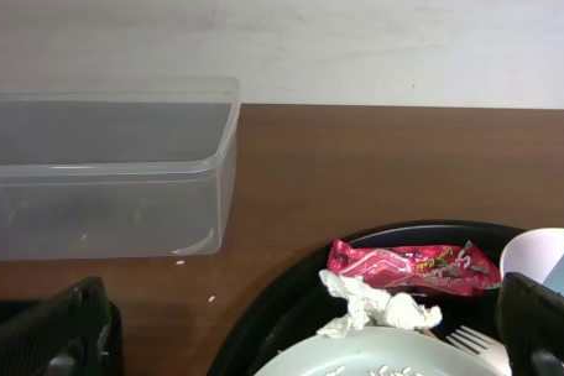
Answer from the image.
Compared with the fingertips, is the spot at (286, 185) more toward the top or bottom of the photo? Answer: Top.
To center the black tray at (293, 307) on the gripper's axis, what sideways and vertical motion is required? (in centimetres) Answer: 1.0 left and 15.6 down
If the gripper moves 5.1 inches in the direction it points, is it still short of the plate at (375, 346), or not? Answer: No.
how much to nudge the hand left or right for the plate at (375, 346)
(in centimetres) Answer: 4.3 right
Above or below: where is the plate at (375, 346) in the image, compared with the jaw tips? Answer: Below.
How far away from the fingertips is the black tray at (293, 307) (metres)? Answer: 0.211
